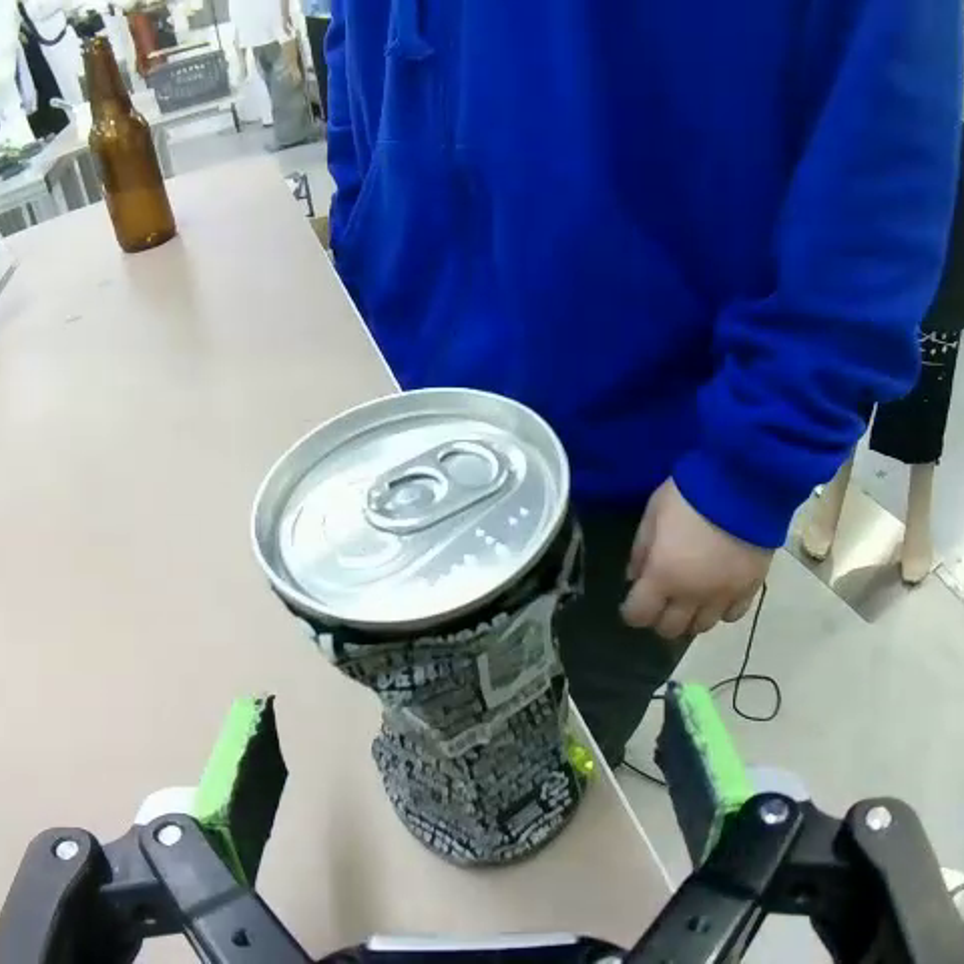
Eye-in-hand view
> depth of the table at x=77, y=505
In cm, please.
30.5
> Can the hand, opened 9.3 centimetres, get around the grey can?
Yes.
> How far away does the grey can sit from the point where this was shot in cm?
9.8
> I need the actual distance from the grey can at x=440, y=625 to the table, not the on-screen one. In cm, please.
27.1
